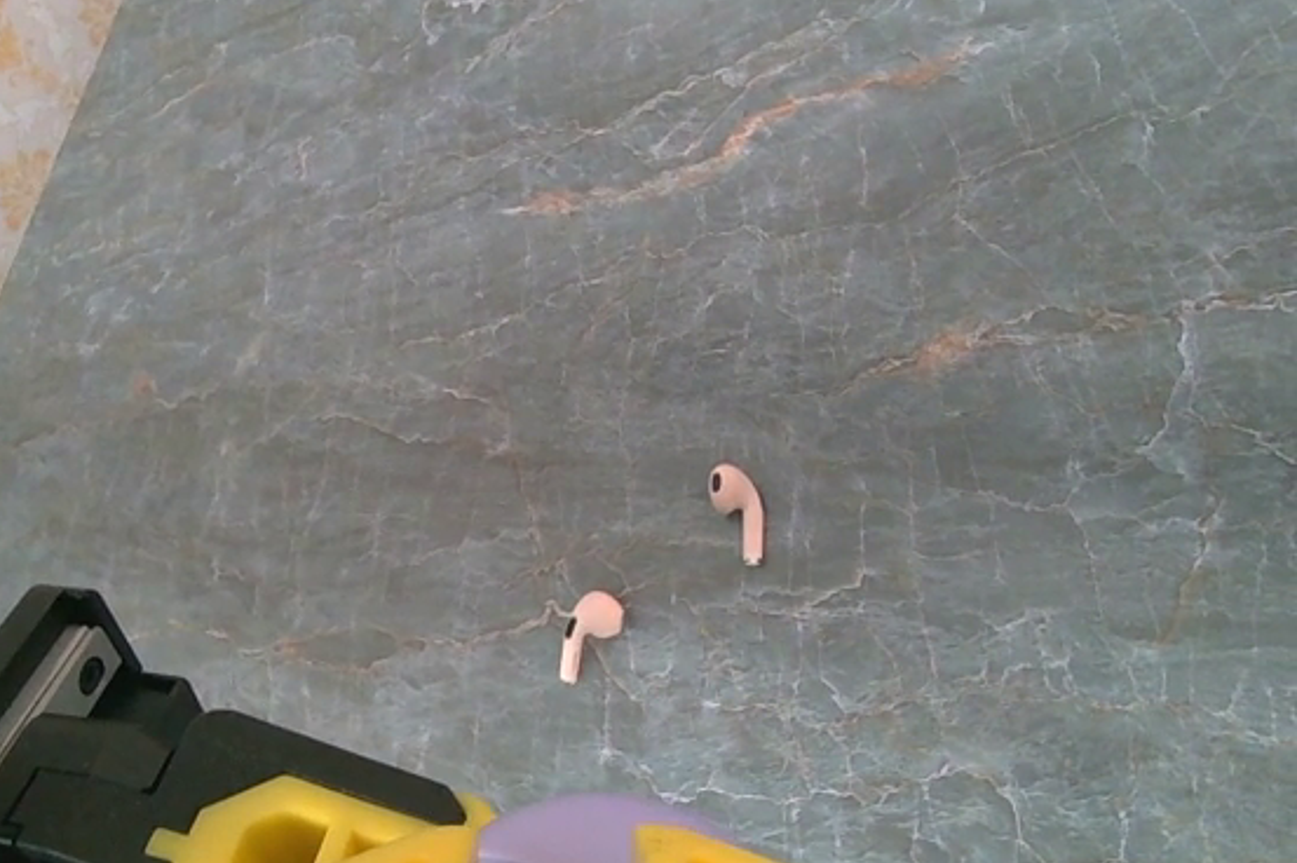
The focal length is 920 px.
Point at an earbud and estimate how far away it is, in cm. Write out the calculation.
Pixel: (730, 488)
Endpoints: (719, 465), (764, 555)
Size in the image = √((764 − 719)² + (555 − 465)²) = 101 px
True size ≈ 3.2 cm
Depth = focal length × true size ÷ size in the image = 920 × 3.2 ÷ 101 = 29.1 cm
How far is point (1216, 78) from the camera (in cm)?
25.9
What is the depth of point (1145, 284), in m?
0.256
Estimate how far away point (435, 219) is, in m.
0.395
